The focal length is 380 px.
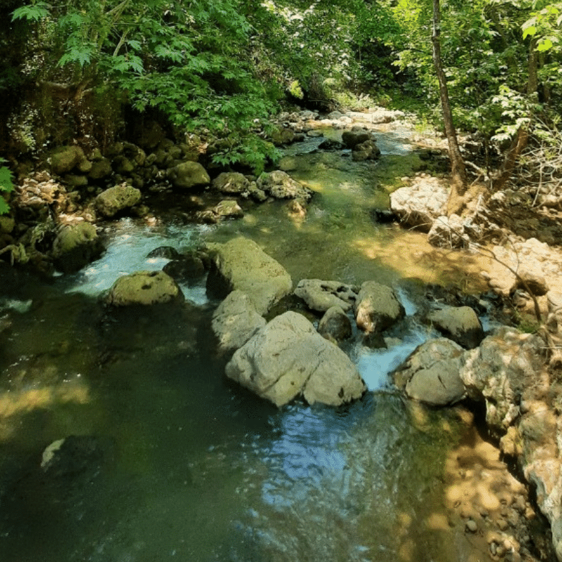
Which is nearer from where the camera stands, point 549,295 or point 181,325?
point 549,295

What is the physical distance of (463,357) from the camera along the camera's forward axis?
14.5 feet

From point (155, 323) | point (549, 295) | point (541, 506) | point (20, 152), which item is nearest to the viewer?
point (541, 506)

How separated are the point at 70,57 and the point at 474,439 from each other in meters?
5.99

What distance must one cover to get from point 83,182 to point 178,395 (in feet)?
21.5

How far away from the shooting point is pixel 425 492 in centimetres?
355

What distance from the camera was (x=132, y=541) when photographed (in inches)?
124

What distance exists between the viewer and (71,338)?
209 inches

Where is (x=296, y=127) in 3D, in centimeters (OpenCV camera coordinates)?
(72, -725, 1806)

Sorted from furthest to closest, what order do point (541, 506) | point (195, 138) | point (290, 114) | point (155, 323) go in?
point (290, 114)
point (195, 138)
point (155, 323)
point (541, 506)

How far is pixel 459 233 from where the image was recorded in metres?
7.65

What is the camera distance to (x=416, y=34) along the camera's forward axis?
8.96m

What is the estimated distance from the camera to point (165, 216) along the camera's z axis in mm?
9047

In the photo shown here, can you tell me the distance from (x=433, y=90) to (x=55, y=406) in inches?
415

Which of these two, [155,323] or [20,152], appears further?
[20,152]

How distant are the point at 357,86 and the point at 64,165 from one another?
74.6 ft

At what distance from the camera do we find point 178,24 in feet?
18.8

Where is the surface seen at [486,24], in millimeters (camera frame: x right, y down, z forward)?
(3835, -4804, 7141)

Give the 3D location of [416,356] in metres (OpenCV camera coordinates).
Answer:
(1.70, 0.95, 4.78)

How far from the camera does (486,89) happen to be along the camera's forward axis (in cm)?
912

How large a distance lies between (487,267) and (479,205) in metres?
1.60

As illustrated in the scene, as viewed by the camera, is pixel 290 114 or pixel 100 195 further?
pixel 290 114

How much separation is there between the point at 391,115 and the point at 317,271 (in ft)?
53.6
